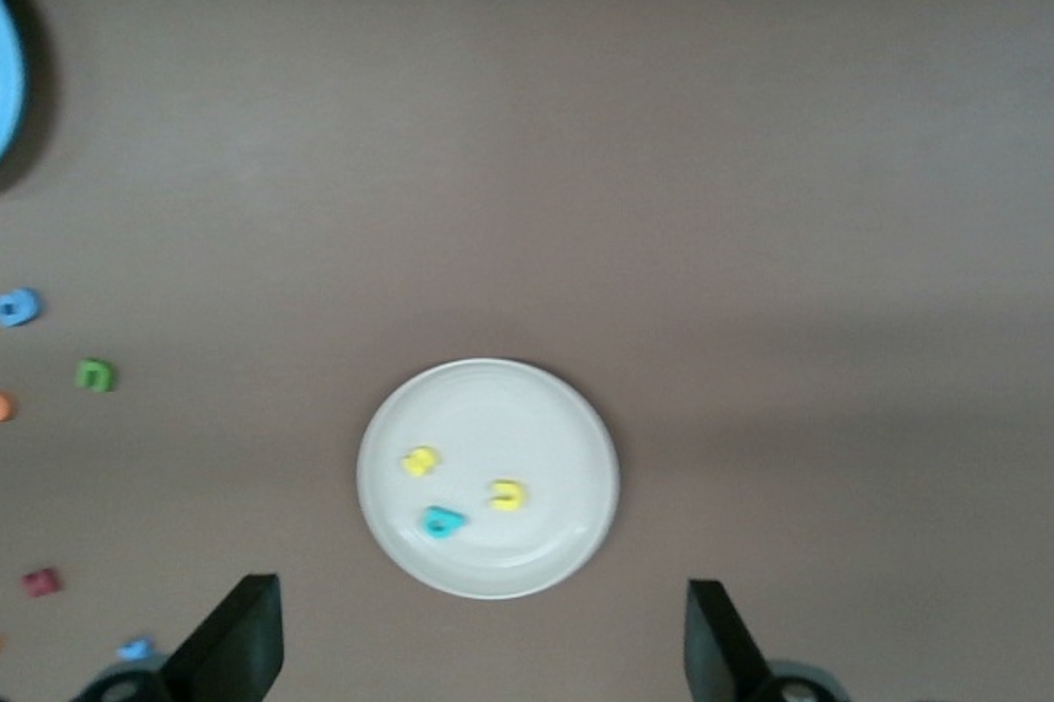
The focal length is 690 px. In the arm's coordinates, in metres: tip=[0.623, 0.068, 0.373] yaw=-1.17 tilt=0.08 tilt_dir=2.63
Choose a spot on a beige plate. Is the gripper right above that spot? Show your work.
Beige plate: pixel (495, 413)
Going straight down, the gripper lands at: (546, 342)
Gap right in the image ≈ -0.040 m
Gap up in the image ≈ -0.056 m
Image right, in the arm's axes = (cos(yaw), sin(yaw)) = (cos(-1.17), sin(-1.17)) = (0.390, -0.921)
Image up, in the arm's axes = (-sin(yaw), cos(yaw)) = (0.921, 0.390)
Move = gap right × image right + gap up × image up = -0.040 × (0.390, -0.921) + (-0.056) × (0.921, 0.390) = (-0.067, 0.015) m
New position = tip + move = (0.623, 0.068) + (-0.067, 0.015) = (0.556, 0.083) m
Length of the move = √((-0.067)² + 0.015²) = 0.069 m
Lined up (within 0.02 m)? 0.069 ≥ 0.02, so no
